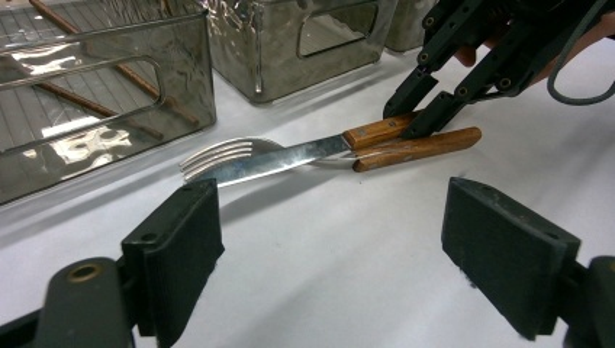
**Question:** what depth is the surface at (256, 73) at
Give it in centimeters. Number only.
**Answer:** 21.9

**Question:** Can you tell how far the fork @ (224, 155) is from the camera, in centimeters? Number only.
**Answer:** 18.6

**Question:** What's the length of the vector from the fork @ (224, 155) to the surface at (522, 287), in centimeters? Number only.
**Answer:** 15.6

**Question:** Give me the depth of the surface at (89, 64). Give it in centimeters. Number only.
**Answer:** 14.3

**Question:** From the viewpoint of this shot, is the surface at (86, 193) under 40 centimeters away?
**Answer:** yes

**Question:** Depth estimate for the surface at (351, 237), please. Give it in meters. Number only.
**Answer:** 0.171

